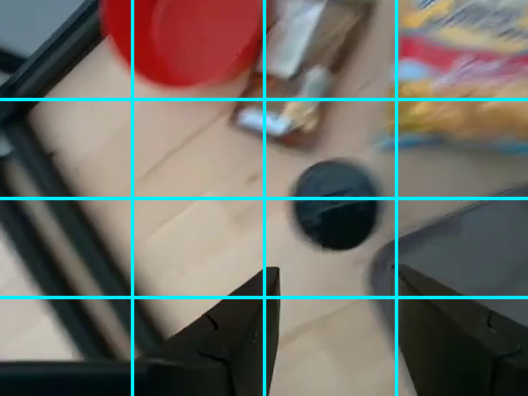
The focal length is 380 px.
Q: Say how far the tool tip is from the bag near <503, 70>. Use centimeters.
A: Approximately 16.1 centimetres.
